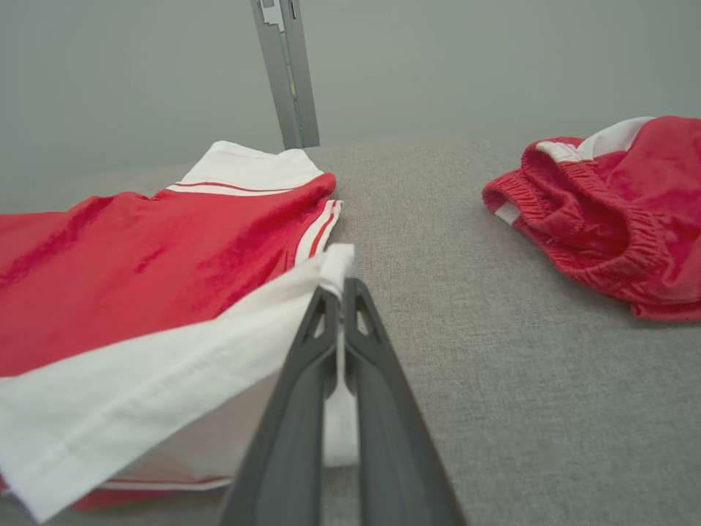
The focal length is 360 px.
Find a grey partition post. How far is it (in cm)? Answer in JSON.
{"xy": [284, 53], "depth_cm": 63.9}
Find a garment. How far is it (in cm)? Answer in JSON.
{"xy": [660, 216], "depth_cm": 18.1}
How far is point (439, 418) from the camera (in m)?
0.165
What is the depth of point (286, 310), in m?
0.107
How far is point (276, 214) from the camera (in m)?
0.269
